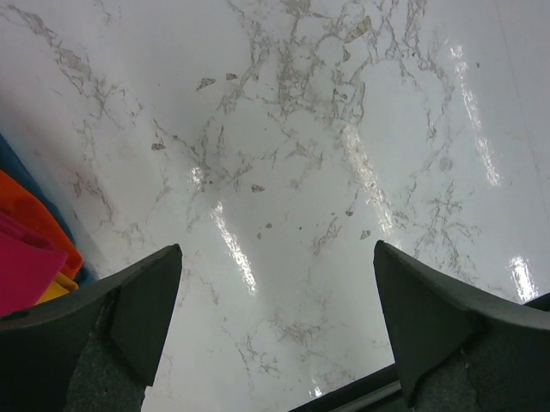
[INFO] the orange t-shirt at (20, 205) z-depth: 0.228 m.
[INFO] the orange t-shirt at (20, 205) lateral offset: Left 0.176 m.
